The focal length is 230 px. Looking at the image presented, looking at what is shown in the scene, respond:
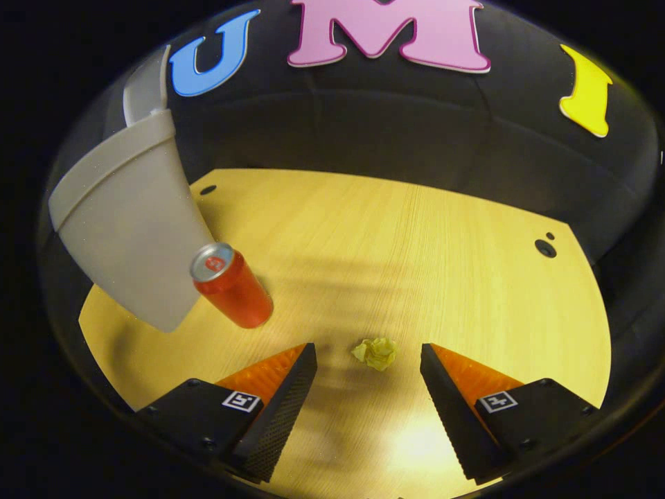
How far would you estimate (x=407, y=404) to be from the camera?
0.554 ft

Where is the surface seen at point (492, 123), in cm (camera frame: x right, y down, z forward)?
(28.1, -27.4, 25.9)

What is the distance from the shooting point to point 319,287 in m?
0.295

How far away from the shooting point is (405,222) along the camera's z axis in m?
0.380

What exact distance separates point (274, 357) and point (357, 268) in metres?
0.210

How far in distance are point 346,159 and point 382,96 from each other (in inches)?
7.83

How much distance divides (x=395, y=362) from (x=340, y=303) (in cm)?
10.9

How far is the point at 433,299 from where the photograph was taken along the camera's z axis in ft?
0.865

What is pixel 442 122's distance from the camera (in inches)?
12.19

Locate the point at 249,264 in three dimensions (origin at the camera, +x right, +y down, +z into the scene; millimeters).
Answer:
(-134, 26, 335)

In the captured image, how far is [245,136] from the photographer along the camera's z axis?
1.590ft

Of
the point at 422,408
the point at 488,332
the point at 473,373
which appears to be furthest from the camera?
the point at 488,332

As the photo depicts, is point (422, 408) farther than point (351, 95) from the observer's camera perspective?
No

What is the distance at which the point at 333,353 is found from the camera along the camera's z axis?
0.226 m

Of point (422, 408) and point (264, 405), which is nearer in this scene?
point (264, 405)

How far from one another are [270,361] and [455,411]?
0.110 meters

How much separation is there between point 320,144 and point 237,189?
250mm

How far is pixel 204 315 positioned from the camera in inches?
10.52

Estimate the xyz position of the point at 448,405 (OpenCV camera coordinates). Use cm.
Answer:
(5.4, 8.8, 7.1)

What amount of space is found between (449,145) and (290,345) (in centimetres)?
47.6

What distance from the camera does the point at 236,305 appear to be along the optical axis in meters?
0.208

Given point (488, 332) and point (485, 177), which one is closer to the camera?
point (488, 332)

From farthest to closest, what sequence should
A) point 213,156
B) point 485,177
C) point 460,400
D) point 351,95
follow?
point 213,156
point 485,177
point 351,95
point 460,400
